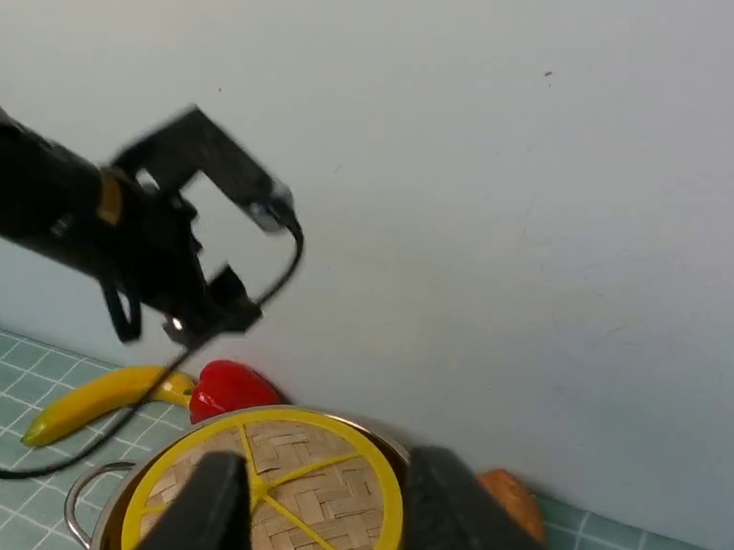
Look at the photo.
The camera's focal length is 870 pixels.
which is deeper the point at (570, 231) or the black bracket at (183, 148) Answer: The point at (570, 231).
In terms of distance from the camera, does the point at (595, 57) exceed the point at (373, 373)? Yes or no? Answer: No.
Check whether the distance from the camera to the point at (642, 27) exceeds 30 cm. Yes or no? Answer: Yes.
